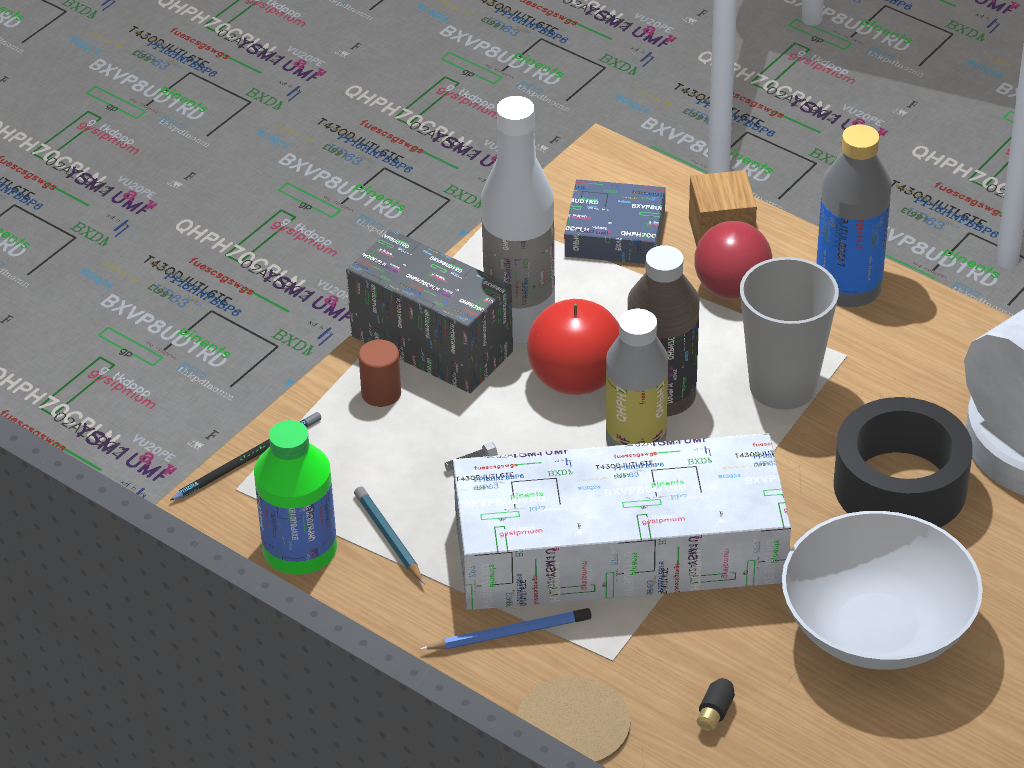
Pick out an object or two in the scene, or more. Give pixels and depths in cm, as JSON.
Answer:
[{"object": "plug", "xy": [715, 704], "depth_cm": 220.0}, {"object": "box", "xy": [614, 221], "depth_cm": 257.9}]

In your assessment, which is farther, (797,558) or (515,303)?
(515,303)

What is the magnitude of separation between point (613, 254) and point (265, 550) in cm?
44.8

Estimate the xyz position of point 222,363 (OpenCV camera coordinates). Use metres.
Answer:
(-0.348, -0.025, 3.562)

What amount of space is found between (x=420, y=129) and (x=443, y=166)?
0.082 m

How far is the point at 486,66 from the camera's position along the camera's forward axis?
3965 mm

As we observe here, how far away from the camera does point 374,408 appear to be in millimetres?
2457

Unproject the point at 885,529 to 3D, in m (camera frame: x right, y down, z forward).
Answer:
(0.290, 0.113, 2.302)

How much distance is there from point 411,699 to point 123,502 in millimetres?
231

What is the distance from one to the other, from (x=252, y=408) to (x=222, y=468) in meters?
1.108

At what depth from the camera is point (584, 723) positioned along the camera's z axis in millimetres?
2210

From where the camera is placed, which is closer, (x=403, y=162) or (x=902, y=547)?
(x=902, y=547)

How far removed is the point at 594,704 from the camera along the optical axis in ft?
7.292

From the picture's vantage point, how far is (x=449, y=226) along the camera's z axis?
3.734m

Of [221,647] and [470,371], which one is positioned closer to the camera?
[221,647]

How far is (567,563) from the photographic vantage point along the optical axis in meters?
2.269

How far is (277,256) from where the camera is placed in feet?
12.136

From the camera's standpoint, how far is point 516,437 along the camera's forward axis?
2.430 metres
